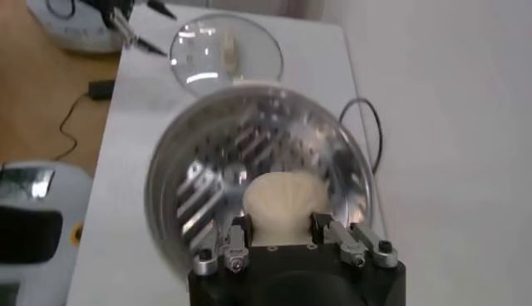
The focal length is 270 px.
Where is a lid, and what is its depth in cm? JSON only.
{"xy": [224, 51], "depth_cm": 66.5}
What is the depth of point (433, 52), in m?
0.469
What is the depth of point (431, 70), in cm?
47.5
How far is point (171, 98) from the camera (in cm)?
62.8
